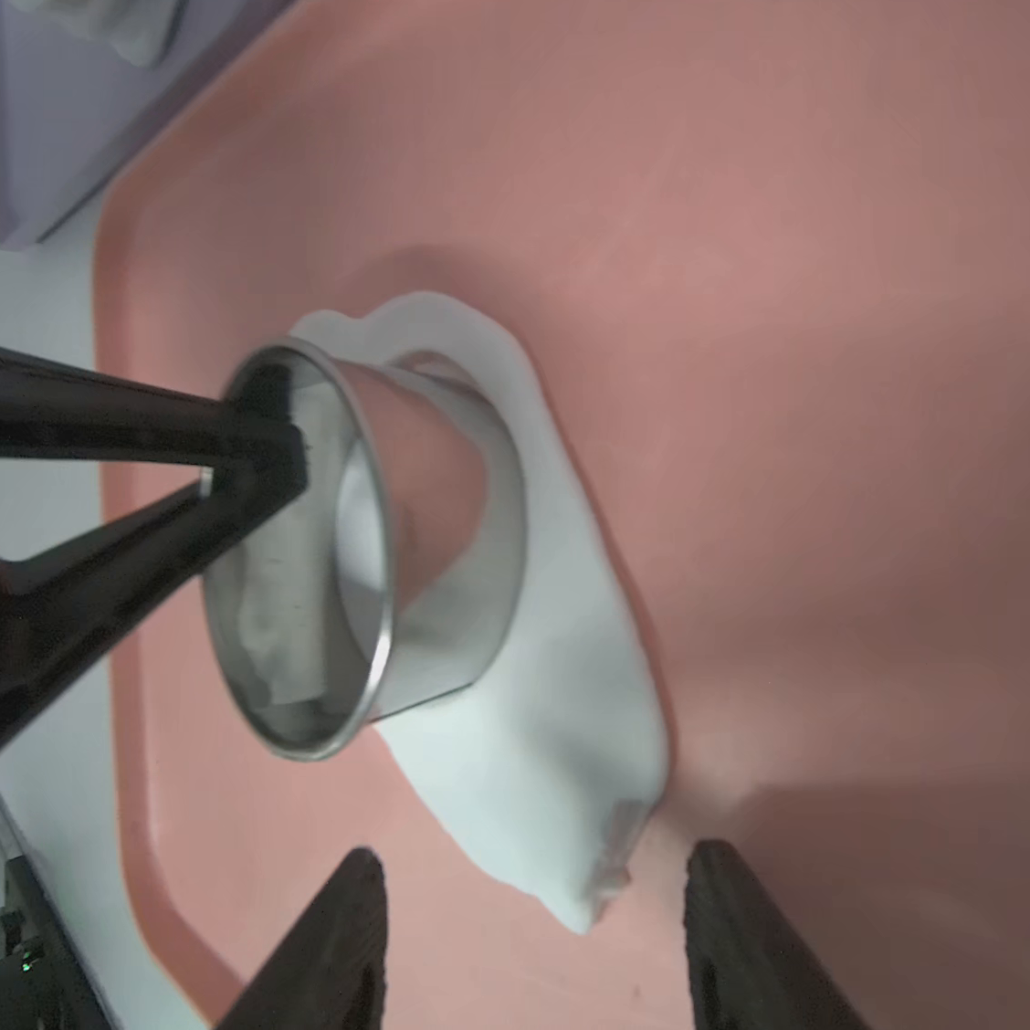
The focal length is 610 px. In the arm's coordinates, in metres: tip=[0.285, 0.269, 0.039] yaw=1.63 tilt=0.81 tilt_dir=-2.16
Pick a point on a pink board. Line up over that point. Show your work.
Pink board: pixel (905, 323)
Spot straight below the gripper: (587, 812)
Error right in the picture ≈ 0.047 m
Error up in the picture ≈ 0.074 m
Picture right, in the arm's axes = (cos(yaw), sin(yaw)) = (cos(1.63), sin(1.63)) = (-0.059, 0.998)
Picture up, in the arm's axes = (-sin(yaw), cos(yaw)) = (-0.998, -0.059)
Move = error right · picture right + error up · picture up = 0.047 · (-0.059, 0.998) + 0.074 · (-0.998, -0.059) = (-0.077, 0.043) m
Target = tip + move = (0.285, 0.269) + (-0.077, 0.043) = (0.208, 0.312) m
Length of the move = √((-0.077)² + 0.043²) = 0.088 m
Lined up already (within 0.02 m)? 0.088 ≥ 0.02, so no
